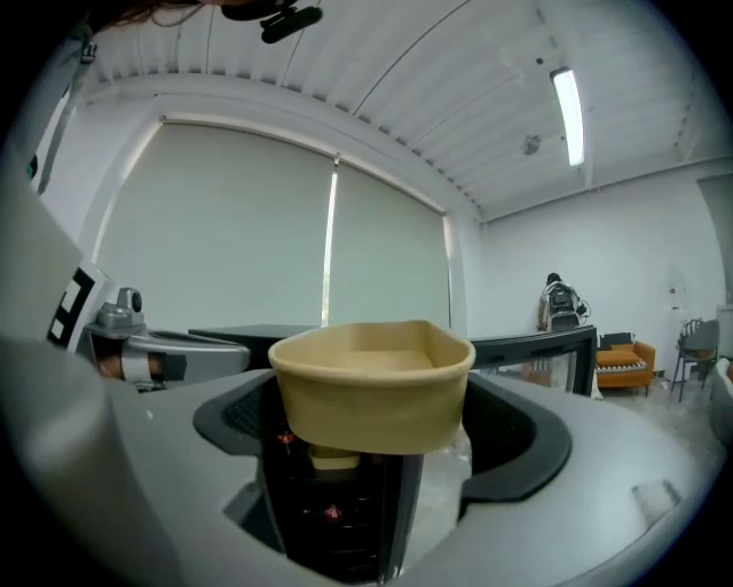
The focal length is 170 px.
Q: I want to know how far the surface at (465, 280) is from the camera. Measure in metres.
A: 2.130m
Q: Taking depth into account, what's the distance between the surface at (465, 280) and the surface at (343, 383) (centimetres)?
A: 244.3cm
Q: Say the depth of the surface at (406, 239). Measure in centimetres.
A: 187.2cm
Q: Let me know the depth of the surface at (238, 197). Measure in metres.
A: 0.976m
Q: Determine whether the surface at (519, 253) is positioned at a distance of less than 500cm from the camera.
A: Yes
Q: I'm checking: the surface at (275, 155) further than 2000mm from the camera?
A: No
